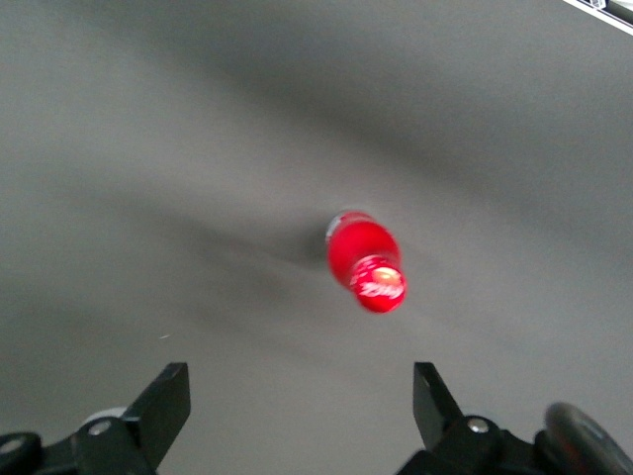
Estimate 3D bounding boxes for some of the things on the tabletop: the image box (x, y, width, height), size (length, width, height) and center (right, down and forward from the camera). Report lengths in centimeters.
red bottle: [326, 211, 81, 102], [4.4, 3.8, 18.0], [2.9, 0.5, 28.2] cm

